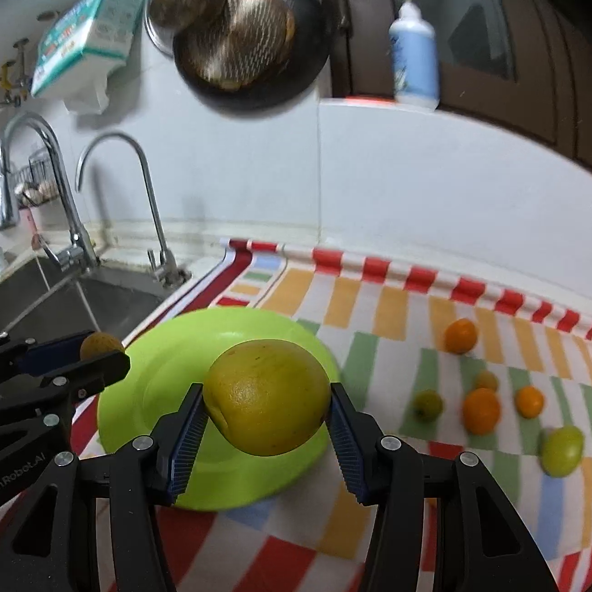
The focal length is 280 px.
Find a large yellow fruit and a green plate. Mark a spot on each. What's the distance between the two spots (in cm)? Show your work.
Large yellow fruit: at (266, 402), depth ~ 8.7 cm
Green plate: at (153, 387), depth ~ 25.2 cm
Difference in the image plane ~ 11.9 cm
Depth difference = 25.2 - 8.7 = 16.5 cm
Distance = sqrt(difference in the image plane**2 + depth difference**2) = sqrt(11.9**2 + 16.5**2) = 20.3 cm
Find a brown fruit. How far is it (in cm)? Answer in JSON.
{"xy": [100, 343], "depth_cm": 14.8}
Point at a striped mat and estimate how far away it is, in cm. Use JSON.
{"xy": [398, 310], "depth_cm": 32.6}
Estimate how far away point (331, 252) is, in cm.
37.6
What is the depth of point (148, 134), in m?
0.392
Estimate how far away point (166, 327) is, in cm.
30.3
